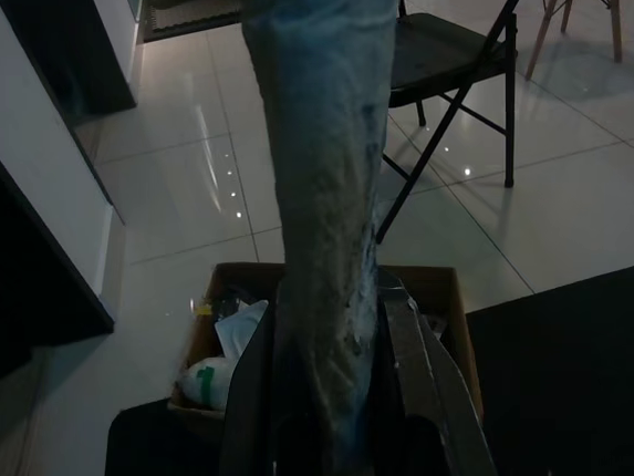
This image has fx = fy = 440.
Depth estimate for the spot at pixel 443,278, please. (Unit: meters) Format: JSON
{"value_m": 0.728}
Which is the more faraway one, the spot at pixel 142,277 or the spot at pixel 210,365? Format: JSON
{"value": "spot at pixel 142,277"}
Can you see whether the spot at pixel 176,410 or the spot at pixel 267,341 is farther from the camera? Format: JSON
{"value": "spot at pixel 176,410"}
